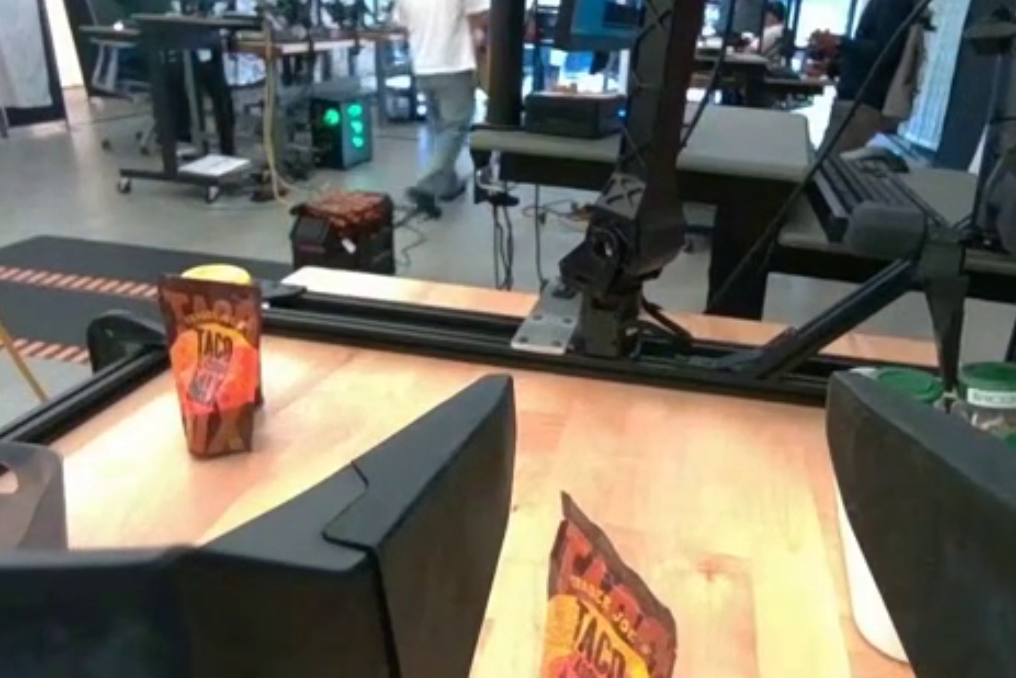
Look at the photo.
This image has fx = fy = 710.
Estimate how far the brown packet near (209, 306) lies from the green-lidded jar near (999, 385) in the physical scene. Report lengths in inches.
19.6 inches.
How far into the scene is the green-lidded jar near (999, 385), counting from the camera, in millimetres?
389 millimetres.
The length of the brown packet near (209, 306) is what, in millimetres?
123 millimetres.
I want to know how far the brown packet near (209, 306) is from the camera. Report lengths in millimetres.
486 millimetres.
